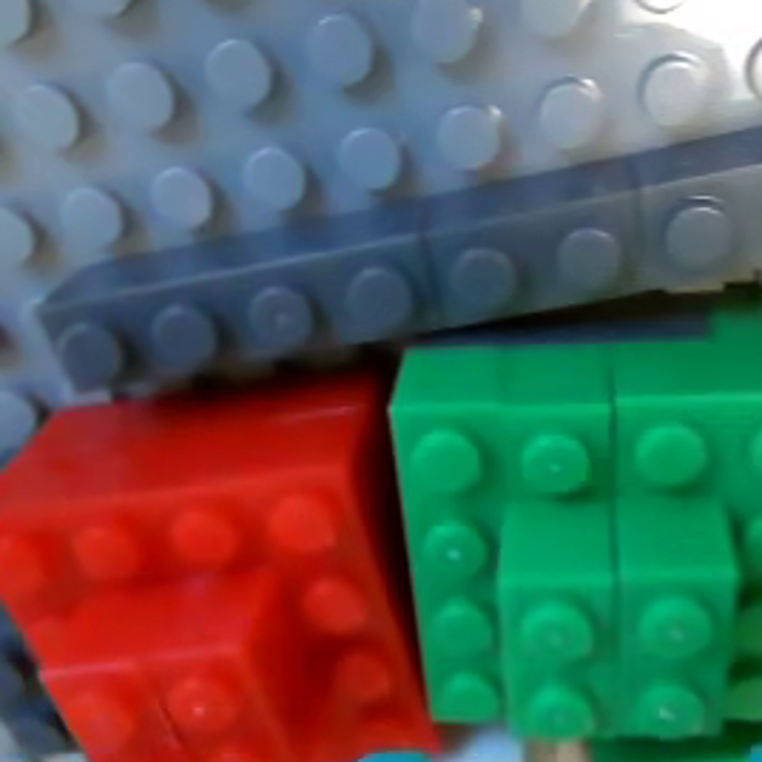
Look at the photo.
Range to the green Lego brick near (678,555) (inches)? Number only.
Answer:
2.5
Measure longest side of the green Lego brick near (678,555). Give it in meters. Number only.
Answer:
0.016
